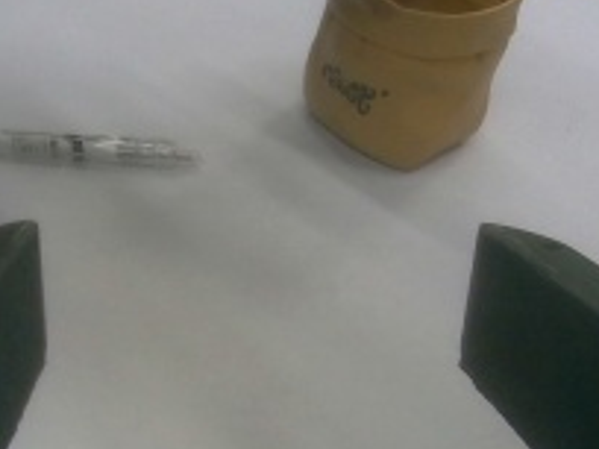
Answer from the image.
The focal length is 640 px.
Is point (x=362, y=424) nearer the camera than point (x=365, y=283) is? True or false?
True.

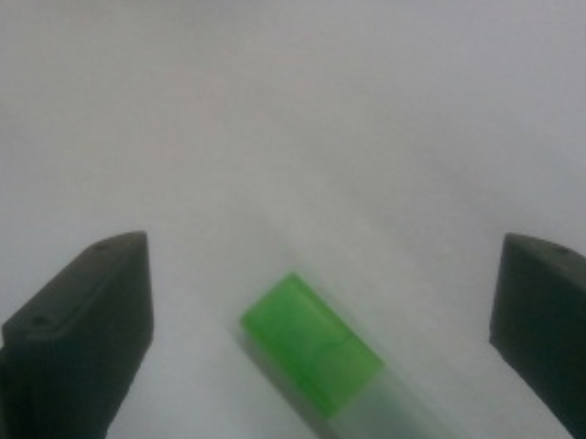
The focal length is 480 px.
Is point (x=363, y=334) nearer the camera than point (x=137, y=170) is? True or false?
True.

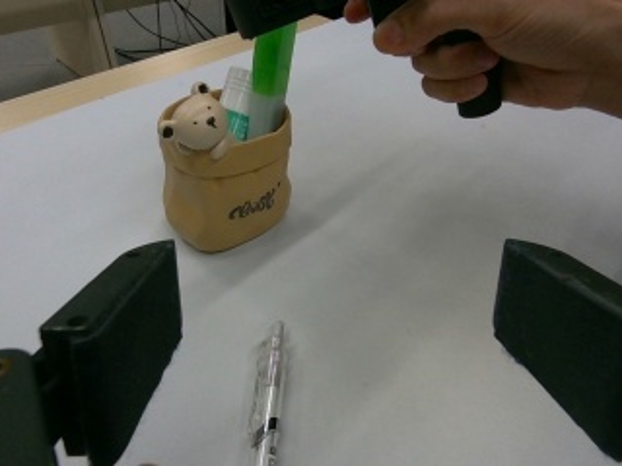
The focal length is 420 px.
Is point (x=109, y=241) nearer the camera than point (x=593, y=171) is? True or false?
True.

